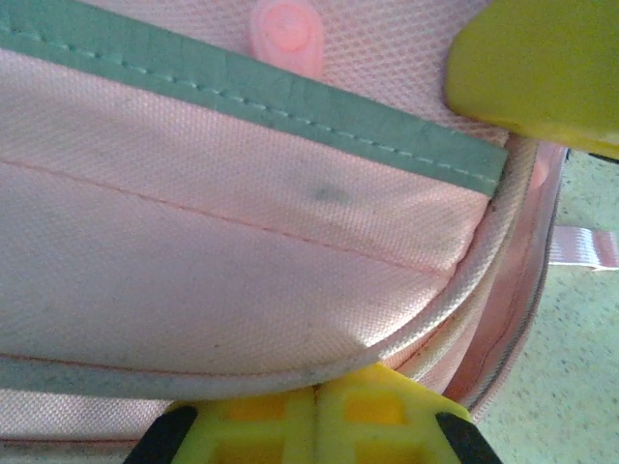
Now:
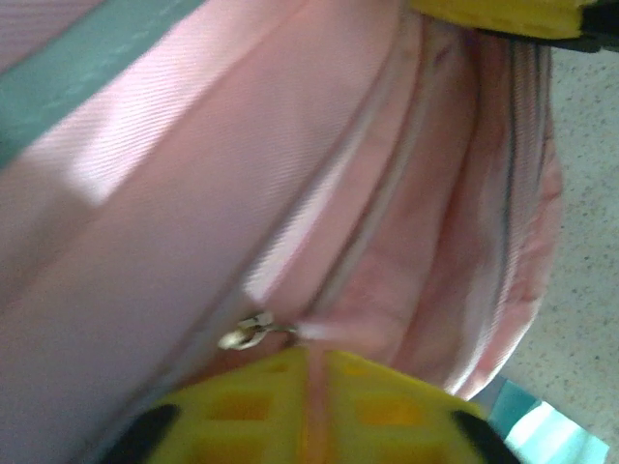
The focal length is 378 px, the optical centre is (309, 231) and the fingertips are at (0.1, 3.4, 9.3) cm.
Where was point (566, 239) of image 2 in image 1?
[543, 344]
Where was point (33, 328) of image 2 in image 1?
out of view
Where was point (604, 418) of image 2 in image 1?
out of view
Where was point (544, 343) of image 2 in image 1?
[527, 451]
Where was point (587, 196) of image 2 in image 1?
[561, 302]
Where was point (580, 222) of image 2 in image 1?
[555, 327]
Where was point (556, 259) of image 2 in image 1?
[534, 364]
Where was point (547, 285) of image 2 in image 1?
[527, 390]
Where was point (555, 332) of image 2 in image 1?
[538, 438]
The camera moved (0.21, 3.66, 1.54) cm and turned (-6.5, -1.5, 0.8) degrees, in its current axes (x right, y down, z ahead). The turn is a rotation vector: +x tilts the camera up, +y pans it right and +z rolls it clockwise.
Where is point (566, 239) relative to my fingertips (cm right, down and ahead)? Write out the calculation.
Same point in image 1: (543, 344)
Lens distortion: small
Without the rotation = (543, 344) rotated by (6.5, 1.5, -0.8) degrees = (552, 297)
Parallax in y = 297 - 239 = 58 px
Pixels from centre = 297 - 231 = 66 px
Depth = (focal length * move down - pixels from centre * move ahead) / parallax = (378 * 3.66 - 66 * 1.54) / 58 = (1383.48 - 101.64) / 58 = 1281.84 / 58 = 22.1 cm
Right of the camera ~ 15.2 cm
Down from the camera ~ 0.5 cm
Offset = (right, down, depth) - fingertips = (15.2, 0.5, 22.1) - (0.1, 3.4, 9.3) = (15.1, -2.9, 12.8) cm
Is that point where the fingertips would close? no
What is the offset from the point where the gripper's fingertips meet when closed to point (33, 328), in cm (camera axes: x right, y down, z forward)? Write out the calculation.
Same point in image 1: out of view, so can't triangulate
Depth by eye ~ 6.0 cm
Right of the camera = (x - centre x) * depth / focal length = (33 - 309) * 6.0 / 378 = -4.4 cm
Down from the camera = (y - centre y) * depth / focal length = (328 - 231) * 6.0 / 378 = 1.5 cm
Offset = (right, down, depth) - fingertips = (-4.4, 1.5, 6.0) - (0.1, 3.4, 9.3) = (-4.5, -1.9, -3.3) cm
Is that point where the fingertips would close? no
